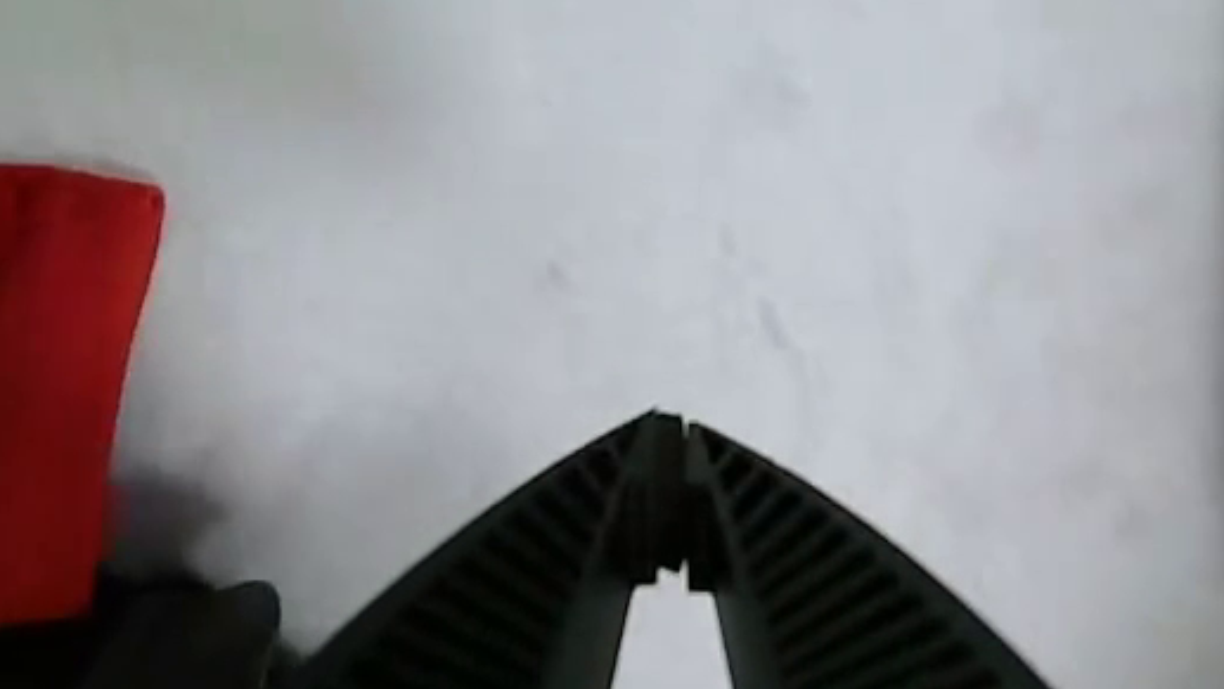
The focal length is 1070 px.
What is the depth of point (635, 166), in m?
0.175
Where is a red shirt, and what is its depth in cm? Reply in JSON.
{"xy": [50, 370], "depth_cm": 16.7}
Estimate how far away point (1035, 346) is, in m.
0.186
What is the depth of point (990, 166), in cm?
17.3
